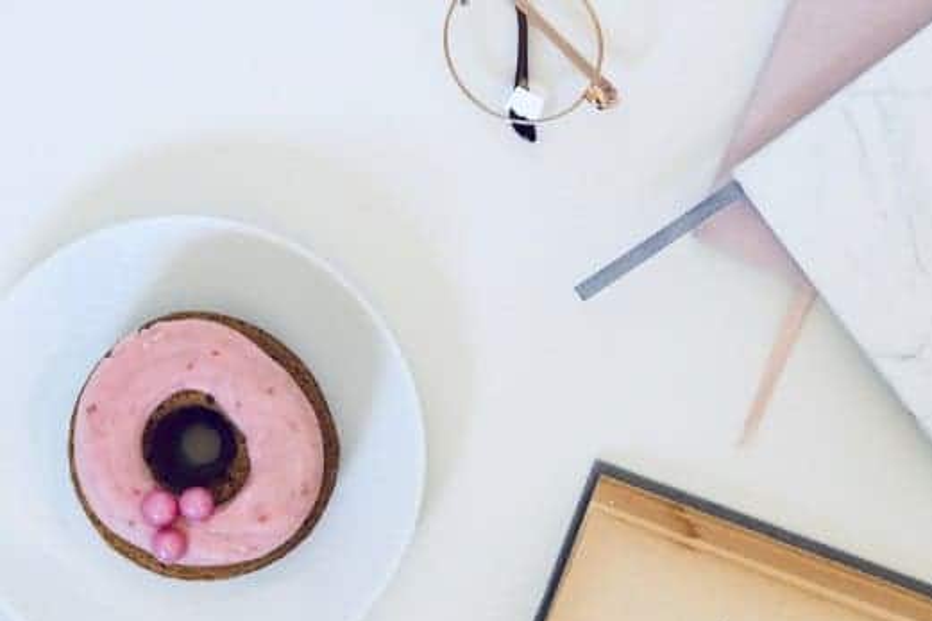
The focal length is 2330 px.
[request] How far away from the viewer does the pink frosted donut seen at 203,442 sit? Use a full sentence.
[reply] The distance from the camera to the pink frosted donut seen at 203,442 is 73.2 centimetres.
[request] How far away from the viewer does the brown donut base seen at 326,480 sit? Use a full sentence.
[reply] The distance from the camera to the brown donut base seen at 326,480 is 74.4 centimetres.
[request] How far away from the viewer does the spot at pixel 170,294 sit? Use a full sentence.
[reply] The distance from the camera to the spot at pixel 170,294 is 74.6 centimetres.
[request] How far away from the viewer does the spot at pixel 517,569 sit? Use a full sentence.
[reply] The distance from the camera to the spot at pixel 517,569 is 76.4 centimetres.
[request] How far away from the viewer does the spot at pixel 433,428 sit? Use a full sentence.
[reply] The distance from the camera to the spot at pixel 433,428 is 76.0 centimetres.
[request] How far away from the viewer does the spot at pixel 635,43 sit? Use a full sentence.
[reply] The distance from the camera to the spot at pixel 635,43 is 74.5 centimetres.
